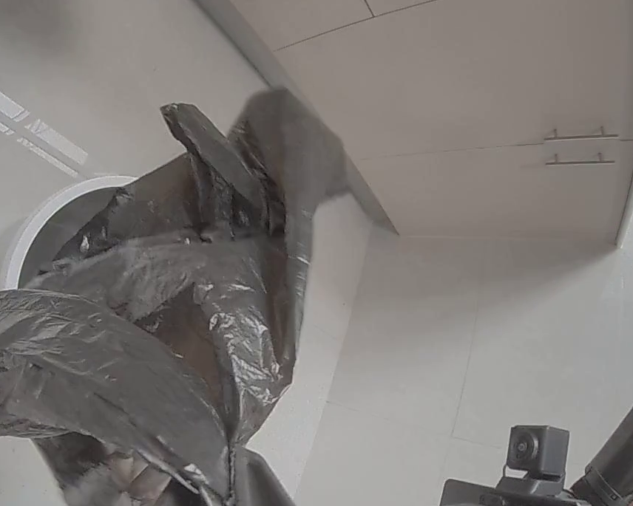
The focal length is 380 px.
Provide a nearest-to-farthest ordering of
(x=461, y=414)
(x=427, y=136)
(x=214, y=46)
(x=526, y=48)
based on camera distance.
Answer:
(x=526, y=48) < (x=214, y=46) < (x=427, y=136) < (x=461, y=414)

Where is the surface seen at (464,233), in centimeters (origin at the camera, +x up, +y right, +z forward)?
(5.9, 46.1, 119.9)

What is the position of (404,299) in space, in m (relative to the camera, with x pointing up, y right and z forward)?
(-0.144, 0.279, 1.226)

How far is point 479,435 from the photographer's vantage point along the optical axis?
947 mm

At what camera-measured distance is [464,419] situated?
98.2 cm

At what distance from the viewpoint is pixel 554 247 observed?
1057mm

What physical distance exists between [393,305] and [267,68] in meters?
0.794

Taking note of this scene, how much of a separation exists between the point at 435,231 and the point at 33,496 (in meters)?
1.229

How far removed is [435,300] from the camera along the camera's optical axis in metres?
1.173

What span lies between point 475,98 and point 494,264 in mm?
569

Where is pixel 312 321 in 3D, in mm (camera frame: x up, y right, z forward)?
(-197, -9, 1106)

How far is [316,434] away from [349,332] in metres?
0.345

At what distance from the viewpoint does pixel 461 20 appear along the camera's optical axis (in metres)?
0.569

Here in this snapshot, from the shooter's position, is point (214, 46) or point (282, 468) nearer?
point (214, 46)

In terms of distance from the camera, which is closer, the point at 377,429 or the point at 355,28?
the point at 355,28

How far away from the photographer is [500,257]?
112.8 cm

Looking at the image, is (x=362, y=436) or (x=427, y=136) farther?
(x=362, y=436)

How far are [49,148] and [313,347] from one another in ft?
2.845

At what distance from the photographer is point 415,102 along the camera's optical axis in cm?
76.8

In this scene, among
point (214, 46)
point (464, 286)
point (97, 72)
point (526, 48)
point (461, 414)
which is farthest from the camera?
point (464, 286)

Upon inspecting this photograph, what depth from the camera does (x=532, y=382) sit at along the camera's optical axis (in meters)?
0.944

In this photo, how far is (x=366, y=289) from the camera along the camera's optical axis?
4.286 feet

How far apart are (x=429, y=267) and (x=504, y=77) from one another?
2.222 ft
